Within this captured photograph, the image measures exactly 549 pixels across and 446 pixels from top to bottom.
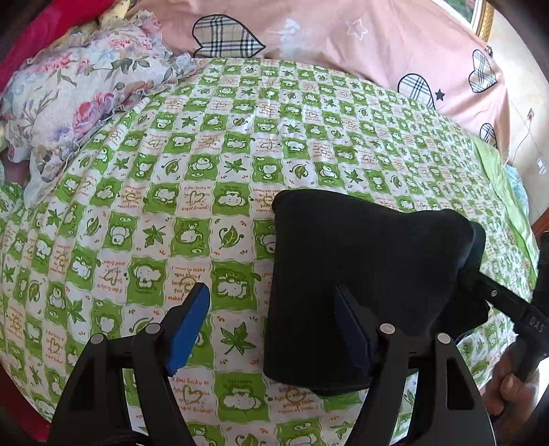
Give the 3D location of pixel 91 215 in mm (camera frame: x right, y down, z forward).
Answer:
(-205, -17, 178)

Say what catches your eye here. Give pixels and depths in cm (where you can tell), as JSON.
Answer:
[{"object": "black pants", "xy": [363, 271], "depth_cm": 12.7}, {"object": "green checked bedspread", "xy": [205, 171], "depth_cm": 23.6}, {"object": "floral pillow", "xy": [74, 88]}]

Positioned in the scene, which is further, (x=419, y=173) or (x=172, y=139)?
(x=419, y=173)

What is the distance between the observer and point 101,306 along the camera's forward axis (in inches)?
5.45

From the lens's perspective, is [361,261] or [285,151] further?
[285,151]

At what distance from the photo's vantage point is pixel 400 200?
267mm

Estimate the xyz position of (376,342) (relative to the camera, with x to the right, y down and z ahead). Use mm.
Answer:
(41, 43, 67)

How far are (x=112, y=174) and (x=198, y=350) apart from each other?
0.234 metres

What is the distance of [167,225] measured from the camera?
0.195 m

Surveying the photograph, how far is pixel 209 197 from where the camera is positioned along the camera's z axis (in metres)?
0.220

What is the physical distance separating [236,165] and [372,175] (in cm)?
19.6

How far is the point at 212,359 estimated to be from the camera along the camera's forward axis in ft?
0.449

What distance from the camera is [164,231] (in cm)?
19.1

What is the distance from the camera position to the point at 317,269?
13.5 centimetres

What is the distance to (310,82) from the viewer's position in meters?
0.363

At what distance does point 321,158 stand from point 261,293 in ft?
0.659

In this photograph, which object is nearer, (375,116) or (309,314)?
(309,314)

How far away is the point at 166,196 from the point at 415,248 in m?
0.244
